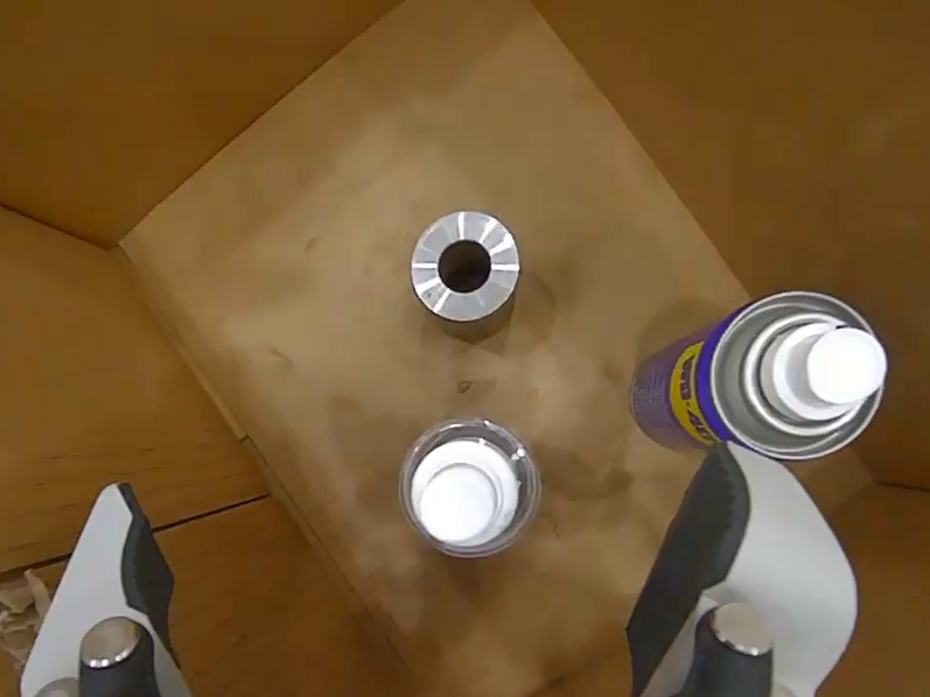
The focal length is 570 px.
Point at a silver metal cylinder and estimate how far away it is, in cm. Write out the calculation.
Location: (462, 272)
Edges: (411, 275), (519, 275)
Size in the image = 519 - 411 = 108 px
Actual size ≈ 3.8 cm
Depth = focal length × actual size / size in the image = 570 × 3.8 / 108 = 20.1 cm
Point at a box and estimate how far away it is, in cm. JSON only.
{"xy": [89, 131], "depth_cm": 20.6}
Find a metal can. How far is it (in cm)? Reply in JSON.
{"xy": [789, 378], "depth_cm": 12.9}
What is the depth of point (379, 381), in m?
0.26
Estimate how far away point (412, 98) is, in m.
0.25
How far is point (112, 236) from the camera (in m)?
0.27
